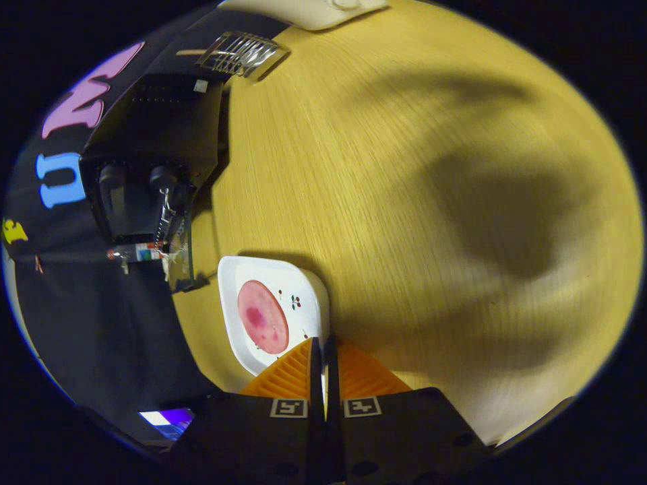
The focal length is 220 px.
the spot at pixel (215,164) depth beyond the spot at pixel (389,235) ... 101 mm
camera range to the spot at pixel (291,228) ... 185 mm
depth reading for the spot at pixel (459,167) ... 97 mm
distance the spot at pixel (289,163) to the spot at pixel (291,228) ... 65 mm
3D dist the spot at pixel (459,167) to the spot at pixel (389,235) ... 63 mm
